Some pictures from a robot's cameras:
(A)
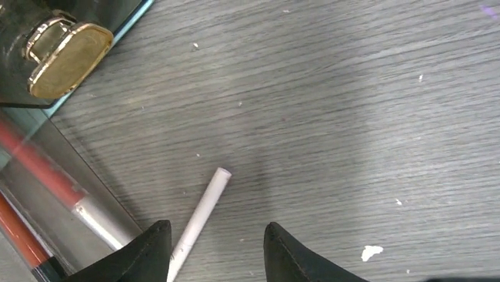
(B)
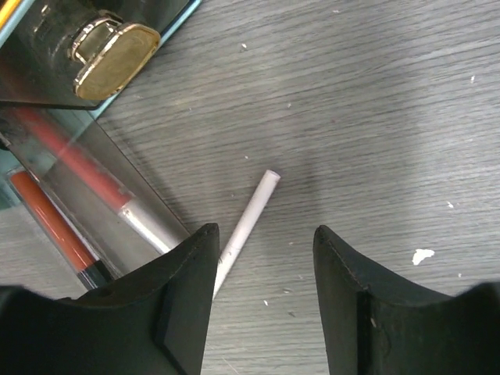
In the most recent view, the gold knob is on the left.
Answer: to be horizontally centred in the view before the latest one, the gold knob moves right.
